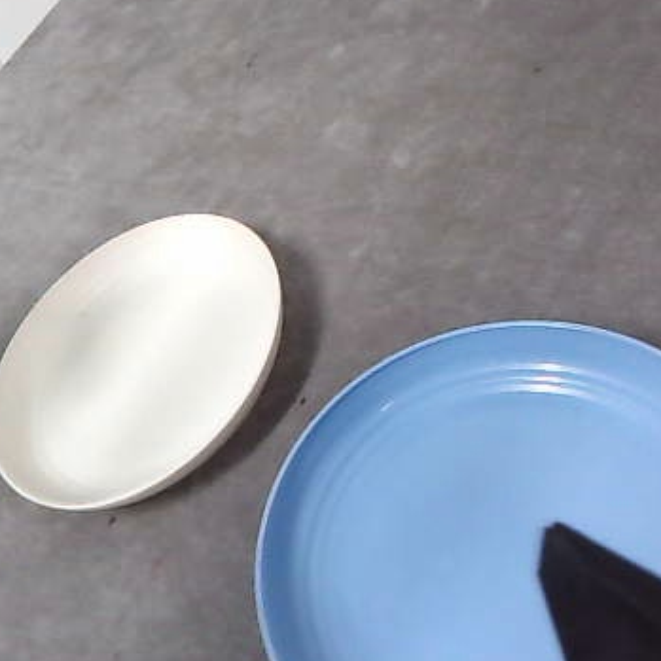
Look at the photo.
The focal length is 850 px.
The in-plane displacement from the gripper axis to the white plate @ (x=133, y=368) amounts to 0.057 m left and 0.127 m down.
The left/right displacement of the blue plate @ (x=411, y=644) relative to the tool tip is 0.072 m right.
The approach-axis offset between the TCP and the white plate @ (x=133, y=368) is 0.374 m.
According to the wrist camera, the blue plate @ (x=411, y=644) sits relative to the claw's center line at 0.160 m down.
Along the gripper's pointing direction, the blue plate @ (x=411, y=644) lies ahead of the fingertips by 0.169 m.
